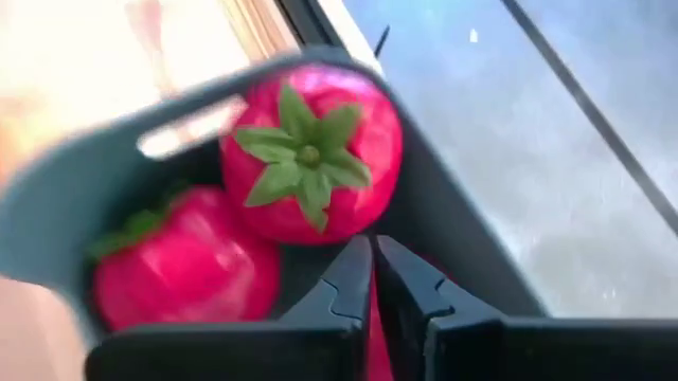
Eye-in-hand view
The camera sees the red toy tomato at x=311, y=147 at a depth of 11.1 centimetres.
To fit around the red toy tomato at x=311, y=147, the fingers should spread 6.2 centimetres.
